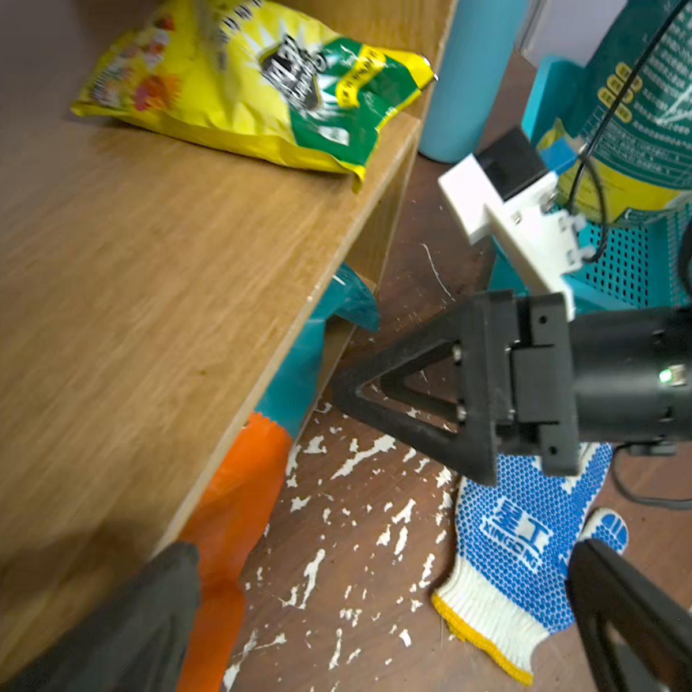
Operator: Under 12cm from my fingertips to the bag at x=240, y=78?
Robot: no
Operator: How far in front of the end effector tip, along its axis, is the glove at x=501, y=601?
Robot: 10.5cm
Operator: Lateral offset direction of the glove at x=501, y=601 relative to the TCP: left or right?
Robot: right
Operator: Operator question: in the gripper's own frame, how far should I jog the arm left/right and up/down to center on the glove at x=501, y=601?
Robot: right 8.8cm; down 19.0cm
